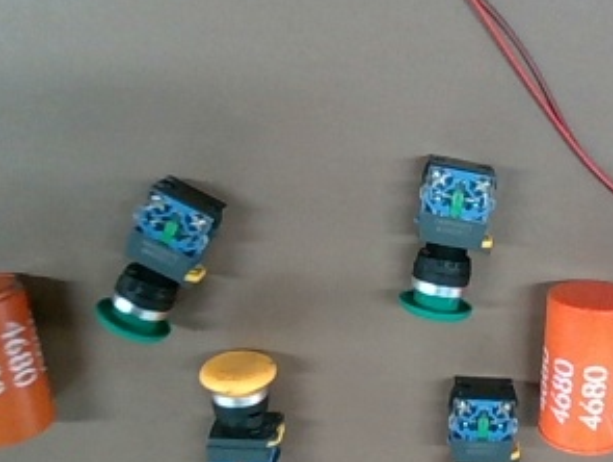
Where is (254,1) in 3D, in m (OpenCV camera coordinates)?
(-0.023, -0.109, 0.399)

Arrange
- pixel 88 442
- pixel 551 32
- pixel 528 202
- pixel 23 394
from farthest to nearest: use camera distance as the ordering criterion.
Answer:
pixel 88 442 > pixel 23 394 > pixel 528 202 > pixel 551 32

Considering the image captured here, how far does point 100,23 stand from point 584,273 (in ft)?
0.894

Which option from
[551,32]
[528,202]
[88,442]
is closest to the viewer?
[551,32]

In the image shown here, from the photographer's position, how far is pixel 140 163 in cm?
43.2

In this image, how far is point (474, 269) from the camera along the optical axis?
1.381 ft

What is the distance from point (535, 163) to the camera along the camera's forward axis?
15.71 inches

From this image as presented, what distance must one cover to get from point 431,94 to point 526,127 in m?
0.051

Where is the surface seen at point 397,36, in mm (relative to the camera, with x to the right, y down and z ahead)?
(45, -94, 392)

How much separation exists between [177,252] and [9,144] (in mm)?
105

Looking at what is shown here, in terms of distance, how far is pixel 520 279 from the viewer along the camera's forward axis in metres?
0.419

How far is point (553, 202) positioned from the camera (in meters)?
0.404

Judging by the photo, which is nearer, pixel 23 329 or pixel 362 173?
pixel 362 173

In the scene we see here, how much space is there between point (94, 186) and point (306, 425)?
172mm

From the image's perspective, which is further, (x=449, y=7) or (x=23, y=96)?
(x=23, y=96)

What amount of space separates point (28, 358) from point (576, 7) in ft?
1.078

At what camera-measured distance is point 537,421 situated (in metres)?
0.439

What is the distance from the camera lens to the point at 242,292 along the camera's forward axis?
0.445 m

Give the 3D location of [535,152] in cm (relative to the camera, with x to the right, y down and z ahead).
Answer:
(11.6, -4.0, 39.8)

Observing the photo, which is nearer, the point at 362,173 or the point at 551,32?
the point at 551,32

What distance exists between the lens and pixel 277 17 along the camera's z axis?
39.9 centimetres

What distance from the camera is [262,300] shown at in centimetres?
44.4

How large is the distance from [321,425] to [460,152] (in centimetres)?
17.5
